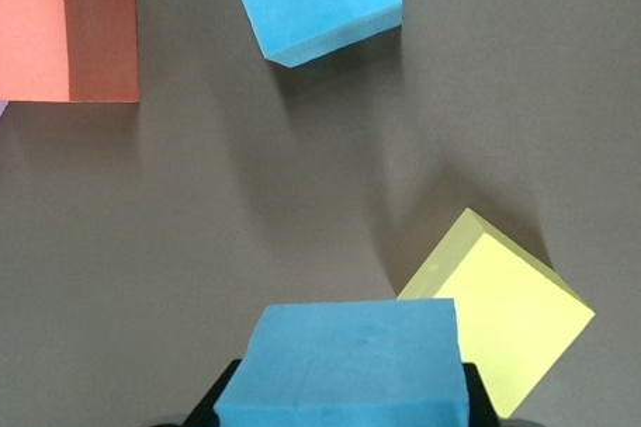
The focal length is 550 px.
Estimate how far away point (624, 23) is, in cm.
26.8
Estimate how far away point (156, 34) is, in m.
0.271
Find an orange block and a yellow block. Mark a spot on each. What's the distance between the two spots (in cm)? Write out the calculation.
Orange block: at (34, 16), depth ≈ 21.1 cm
Yellow block: at (520, 315), depth ≈ 23.2 cm
Offset in the image plane ≈ 22.9 cm
Depth offset = 23.2 − 21.1 = 2.1 cm
Straight-line distance = √(offset in the image plane² + depth offset²) = √(22.9² + 2.1²) = 23.0 cm
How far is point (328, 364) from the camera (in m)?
0.136
